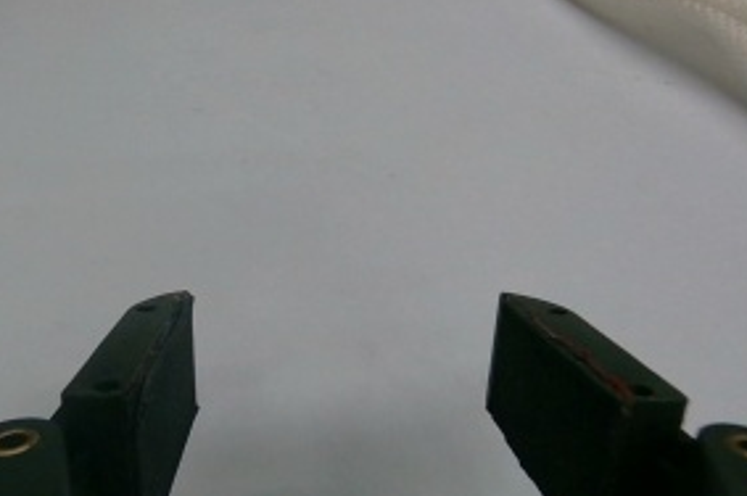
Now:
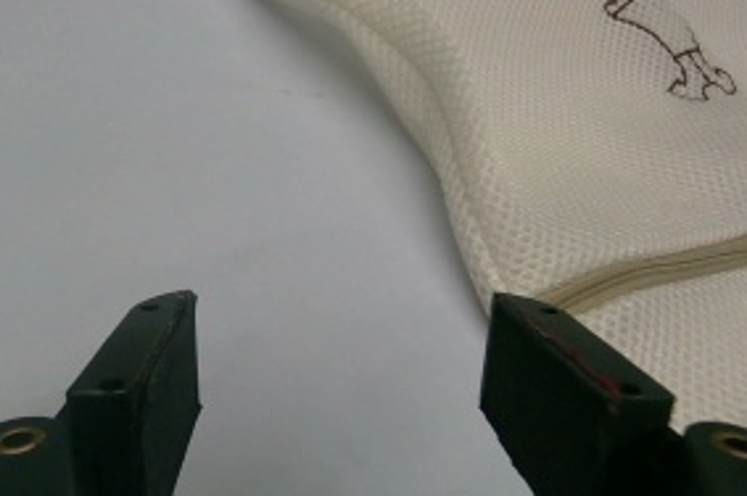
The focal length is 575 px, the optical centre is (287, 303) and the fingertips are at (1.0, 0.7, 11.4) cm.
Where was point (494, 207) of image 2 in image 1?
out of view
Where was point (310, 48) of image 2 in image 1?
[650, 48]
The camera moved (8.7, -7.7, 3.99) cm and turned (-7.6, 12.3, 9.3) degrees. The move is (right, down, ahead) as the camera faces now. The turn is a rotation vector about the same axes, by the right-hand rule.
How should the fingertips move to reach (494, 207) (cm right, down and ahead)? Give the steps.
In image 1: out of view, so can't triangulate
Depth ≈ 20.2 cm
Right of the camera = (x - centre x) × depth / focal length = (494 - 287) × 20.2 / 575 = 7.3 cm
Down from the camera = (y - centre y) × depth / focal length = (207 - 303) × 20.2 / 575 = -3.4 cm
Offset = (right, down, depth) - fingertips = (7.3, -3.4, 20.2) - (1.0, 0.7, 11.4) = (6.3, -4.1, 8.8) cm
Would the fingertips close on that exact spot? no
